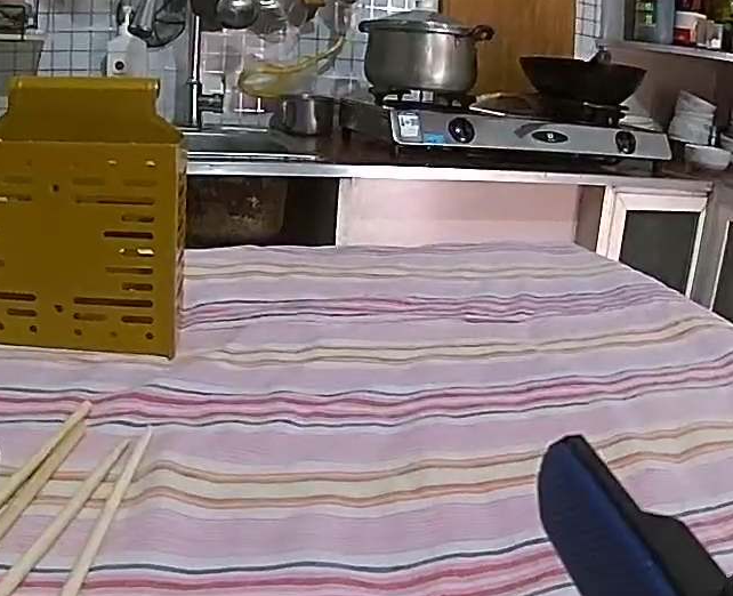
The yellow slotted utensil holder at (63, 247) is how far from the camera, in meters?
Estimated at 0.389 m.
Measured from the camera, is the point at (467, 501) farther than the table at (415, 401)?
no
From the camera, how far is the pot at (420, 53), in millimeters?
Around 1363 mm.
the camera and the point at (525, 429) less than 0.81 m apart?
yes
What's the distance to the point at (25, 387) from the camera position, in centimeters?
Looks like 34.5 cm.
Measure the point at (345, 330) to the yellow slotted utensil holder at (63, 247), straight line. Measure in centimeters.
I get 18.9 cm.
